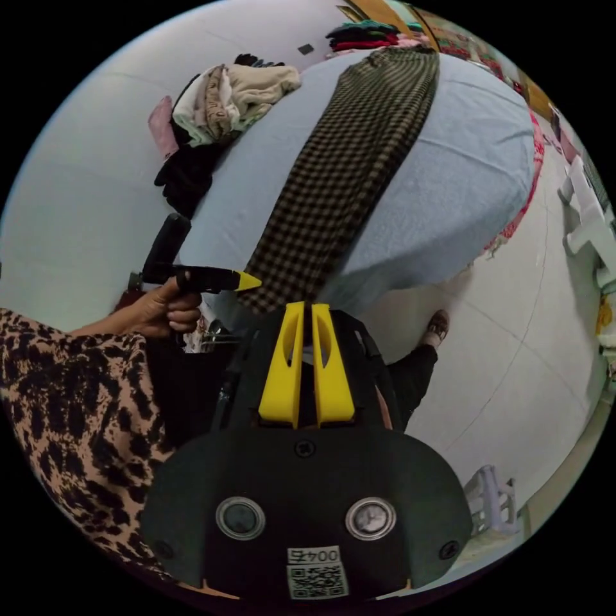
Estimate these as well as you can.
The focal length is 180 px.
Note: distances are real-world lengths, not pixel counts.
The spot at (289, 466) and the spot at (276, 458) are 0.4cm apart.
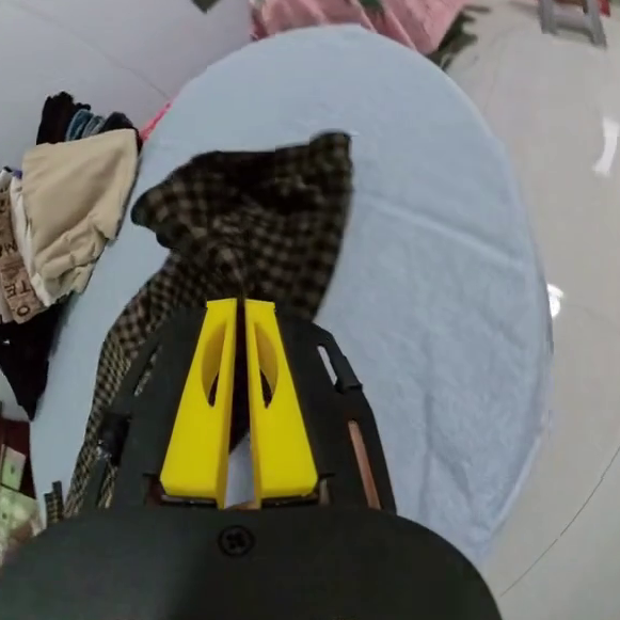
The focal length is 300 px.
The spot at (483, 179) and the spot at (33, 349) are 138.8cm apart.
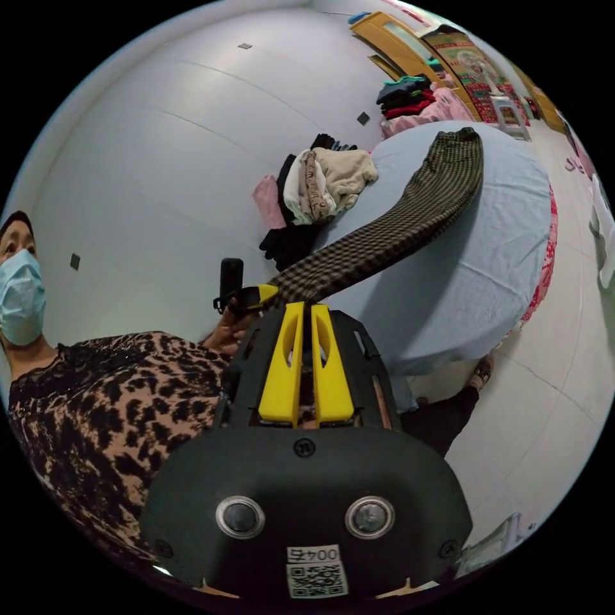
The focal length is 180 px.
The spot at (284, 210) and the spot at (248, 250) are 62.6cm apart.
